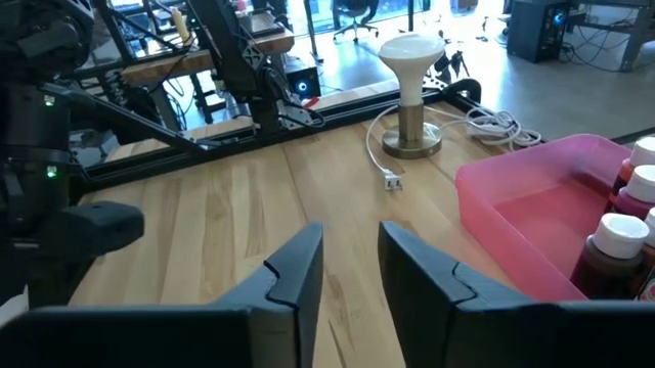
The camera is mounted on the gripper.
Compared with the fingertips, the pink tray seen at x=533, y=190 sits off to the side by 25 cm to the right.
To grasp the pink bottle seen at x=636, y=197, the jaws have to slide right.
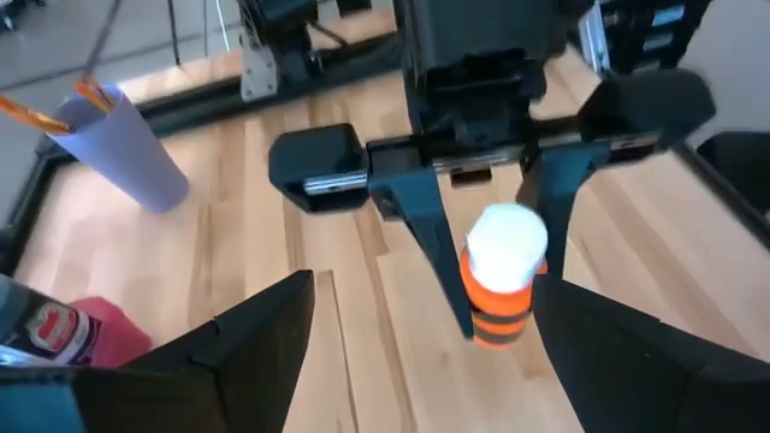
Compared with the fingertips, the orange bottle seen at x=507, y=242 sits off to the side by 3 cm to the right.
